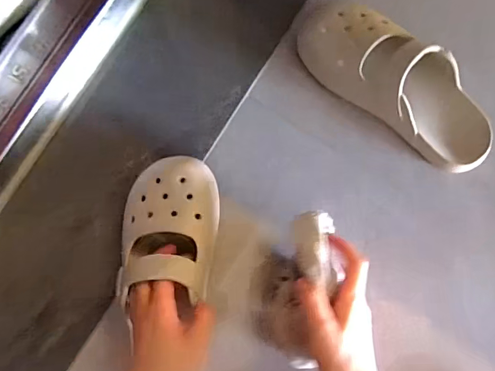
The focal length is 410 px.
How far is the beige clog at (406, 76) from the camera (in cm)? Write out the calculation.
Edge pixels: (306, 12), (491, 146)
Actual span ≈ 25.7 cm
Span in the image = √((491 - 306)² + (146 - 12)²) = 228 px
Depth = focal length × actual span / span in the image = 410 × 25.7 / 228 = 46.2 cm
